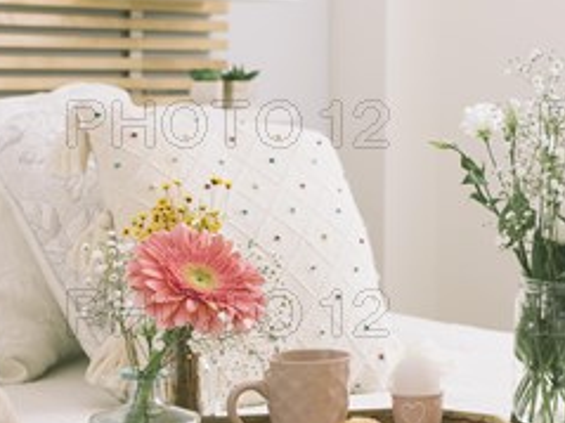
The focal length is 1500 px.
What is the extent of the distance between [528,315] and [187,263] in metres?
0.46

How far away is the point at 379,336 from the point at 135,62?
1251mm

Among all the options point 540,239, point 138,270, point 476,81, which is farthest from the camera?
point 476,81

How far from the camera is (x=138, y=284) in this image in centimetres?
132

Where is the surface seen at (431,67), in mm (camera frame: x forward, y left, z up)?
(3790, -376, 364)

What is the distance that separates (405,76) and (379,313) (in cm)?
174

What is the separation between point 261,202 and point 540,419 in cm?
51

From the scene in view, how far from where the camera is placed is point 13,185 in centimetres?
203

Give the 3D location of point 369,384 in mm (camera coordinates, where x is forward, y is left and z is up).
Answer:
(1947, -113, -223)

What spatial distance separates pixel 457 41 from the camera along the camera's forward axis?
12.4 ft

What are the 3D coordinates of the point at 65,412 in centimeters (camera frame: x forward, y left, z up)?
(184, 26, -24)

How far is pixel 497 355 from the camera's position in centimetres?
216

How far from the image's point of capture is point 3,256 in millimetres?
2048

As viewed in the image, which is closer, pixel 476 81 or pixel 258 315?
pixel 258 315

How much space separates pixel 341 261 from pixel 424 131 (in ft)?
5.98

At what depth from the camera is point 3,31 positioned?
111 inches

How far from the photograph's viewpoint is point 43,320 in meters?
2.04

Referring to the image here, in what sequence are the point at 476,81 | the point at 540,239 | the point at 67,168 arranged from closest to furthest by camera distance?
the point at 540,239 → the point at 67,168 → the point at 476,81

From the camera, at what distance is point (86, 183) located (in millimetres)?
2020

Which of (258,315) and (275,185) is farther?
(275,185)

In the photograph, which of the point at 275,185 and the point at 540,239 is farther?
the point at 275,185

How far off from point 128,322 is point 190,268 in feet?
0.44

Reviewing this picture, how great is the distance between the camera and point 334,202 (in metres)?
2.05
